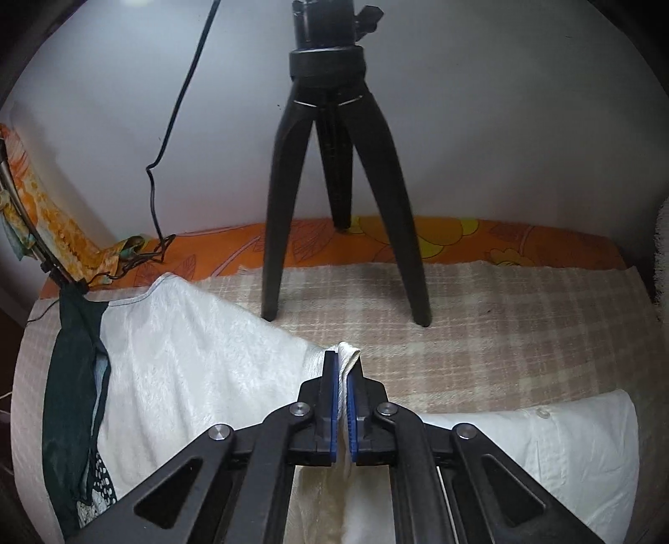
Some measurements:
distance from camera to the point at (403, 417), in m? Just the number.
0.072

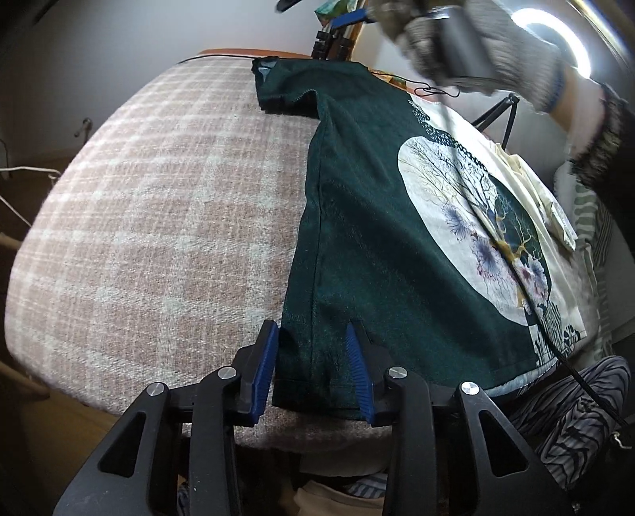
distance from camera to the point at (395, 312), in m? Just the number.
0.148

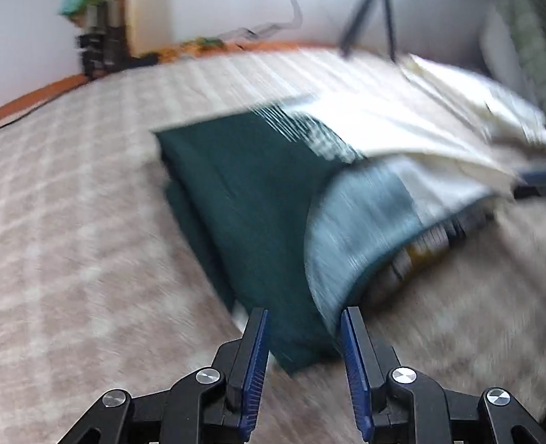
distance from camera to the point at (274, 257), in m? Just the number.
0.175

